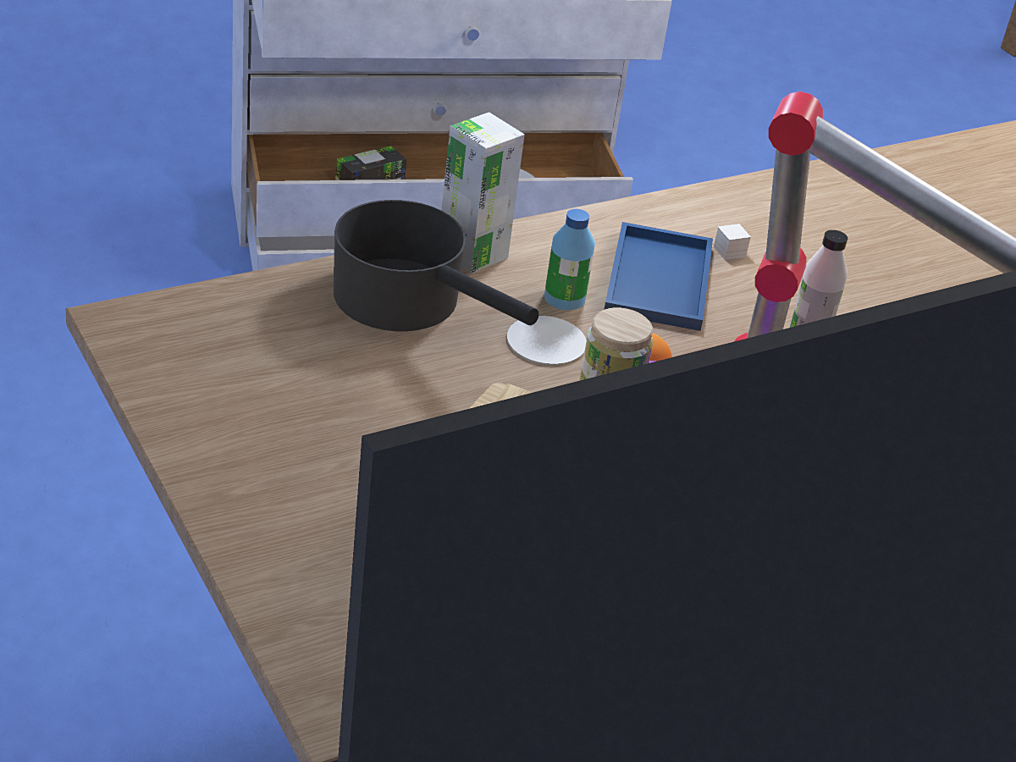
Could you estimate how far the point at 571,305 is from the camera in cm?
218.0

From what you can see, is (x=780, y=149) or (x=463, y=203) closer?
(x=780, y=149)

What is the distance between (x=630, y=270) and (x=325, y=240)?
1557mm

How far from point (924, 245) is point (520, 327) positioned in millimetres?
679

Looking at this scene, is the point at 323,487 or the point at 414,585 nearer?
the point at 414,585

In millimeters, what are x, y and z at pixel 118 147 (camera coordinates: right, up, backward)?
(-944, 565, -3946)

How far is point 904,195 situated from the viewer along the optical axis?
1.883 meters

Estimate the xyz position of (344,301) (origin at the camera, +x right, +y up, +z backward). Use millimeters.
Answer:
(-212, 103, -2112)

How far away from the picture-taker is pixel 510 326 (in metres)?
2.132

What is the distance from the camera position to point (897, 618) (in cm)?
174.0

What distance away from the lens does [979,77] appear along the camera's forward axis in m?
4.798

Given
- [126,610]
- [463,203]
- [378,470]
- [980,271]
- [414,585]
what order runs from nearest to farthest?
[378,470] < [414,585] < [463,203] < [980,271] < [126,610]

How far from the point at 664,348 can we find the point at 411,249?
1.308ft

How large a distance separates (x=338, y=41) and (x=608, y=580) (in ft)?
6.388

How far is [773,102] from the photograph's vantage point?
4525 mm

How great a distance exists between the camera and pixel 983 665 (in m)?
1.911

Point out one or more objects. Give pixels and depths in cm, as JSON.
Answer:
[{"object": "bottle", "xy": [822, 281], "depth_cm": 209.0}, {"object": "pot", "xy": [406, 248], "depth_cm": 221.6}]

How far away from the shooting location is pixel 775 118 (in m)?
1.889
